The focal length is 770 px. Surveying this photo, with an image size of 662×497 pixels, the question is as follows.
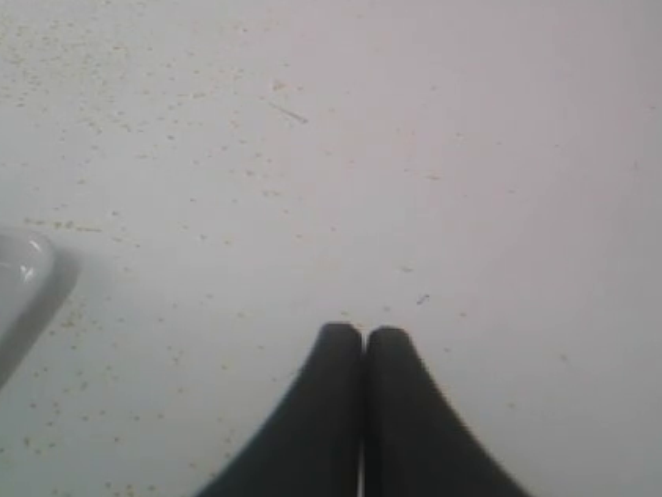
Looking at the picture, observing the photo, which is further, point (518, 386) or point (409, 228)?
point (409, 228)

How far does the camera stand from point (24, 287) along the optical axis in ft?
1.23

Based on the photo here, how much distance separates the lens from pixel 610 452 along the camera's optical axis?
0.948ft

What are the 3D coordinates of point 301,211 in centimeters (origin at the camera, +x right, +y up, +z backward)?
(-1.6, 1.9, -40.6)

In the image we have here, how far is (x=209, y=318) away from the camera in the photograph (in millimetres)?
354

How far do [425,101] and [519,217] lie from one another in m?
0.12

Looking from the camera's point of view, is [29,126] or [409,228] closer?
[409,228]

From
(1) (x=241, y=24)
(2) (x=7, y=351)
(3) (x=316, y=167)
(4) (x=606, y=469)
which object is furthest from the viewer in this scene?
(1) (x=241, y=24)

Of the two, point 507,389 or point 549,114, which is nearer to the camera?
point 507,389

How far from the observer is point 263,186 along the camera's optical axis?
0.42 metres

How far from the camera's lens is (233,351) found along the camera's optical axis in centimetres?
33.9

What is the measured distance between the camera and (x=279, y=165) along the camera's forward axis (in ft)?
1.44

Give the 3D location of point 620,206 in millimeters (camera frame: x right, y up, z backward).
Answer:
(148, 21, -392)

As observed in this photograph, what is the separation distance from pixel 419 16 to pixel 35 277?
1.116ft

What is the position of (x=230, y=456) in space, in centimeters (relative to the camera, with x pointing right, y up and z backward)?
(-3.7, -7.7, -30.0)

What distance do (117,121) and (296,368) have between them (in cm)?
23.3

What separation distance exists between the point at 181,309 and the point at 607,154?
0.24 meters

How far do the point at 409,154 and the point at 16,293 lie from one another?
214 millimetres

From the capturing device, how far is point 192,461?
0.30 metres

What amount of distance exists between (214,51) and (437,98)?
171 millimetres

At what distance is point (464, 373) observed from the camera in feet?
1.05

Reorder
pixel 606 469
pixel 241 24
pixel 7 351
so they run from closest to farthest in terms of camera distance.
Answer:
pixel 606 469, pixel 7 351, pixel 241 24

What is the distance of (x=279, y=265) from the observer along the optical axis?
376mm
